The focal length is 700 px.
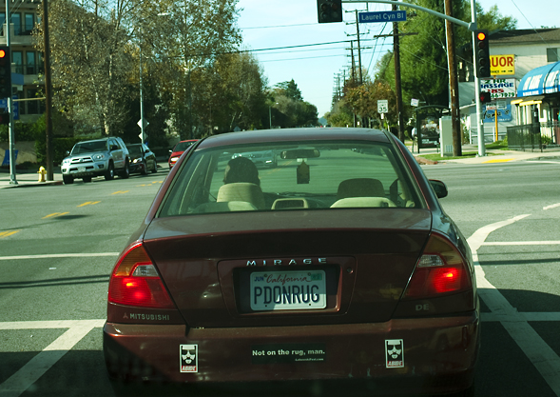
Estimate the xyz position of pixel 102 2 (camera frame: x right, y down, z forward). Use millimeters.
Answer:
(-11428, -12589, 45123)

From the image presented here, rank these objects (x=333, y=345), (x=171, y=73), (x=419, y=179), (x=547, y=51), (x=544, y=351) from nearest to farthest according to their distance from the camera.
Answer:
1. (x=333, y=345)
2. (x=419, y=179)
3. (x=544, y=351)
4. (x=171, y=73)
5. (x=547, y=51)

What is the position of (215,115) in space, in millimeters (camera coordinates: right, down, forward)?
(-6934, -8872, 75266)

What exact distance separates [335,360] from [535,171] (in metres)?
18.7

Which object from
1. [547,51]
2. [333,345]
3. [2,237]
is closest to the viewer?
[333,345]

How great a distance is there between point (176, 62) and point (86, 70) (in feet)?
50.4

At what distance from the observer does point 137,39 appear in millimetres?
47243

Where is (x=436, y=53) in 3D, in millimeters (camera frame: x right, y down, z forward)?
(16003, -14741, 71457)

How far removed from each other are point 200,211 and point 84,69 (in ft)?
142

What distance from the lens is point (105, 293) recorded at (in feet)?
22.6

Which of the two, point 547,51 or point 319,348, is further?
point 547,51

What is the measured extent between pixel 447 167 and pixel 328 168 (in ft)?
64.8

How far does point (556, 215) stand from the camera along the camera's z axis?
37.3 feet

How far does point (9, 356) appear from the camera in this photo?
4.98m

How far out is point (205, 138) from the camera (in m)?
4.81

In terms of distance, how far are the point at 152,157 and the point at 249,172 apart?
109ft

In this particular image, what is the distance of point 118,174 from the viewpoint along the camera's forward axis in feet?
106

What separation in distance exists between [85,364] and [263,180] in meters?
2.24

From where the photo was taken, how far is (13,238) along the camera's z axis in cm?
1155

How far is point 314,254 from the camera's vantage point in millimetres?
3150

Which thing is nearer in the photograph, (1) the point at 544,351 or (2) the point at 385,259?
(2) the point at 385,259

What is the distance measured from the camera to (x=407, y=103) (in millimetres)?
76476

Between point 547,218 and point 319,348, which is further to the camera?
point 547,218
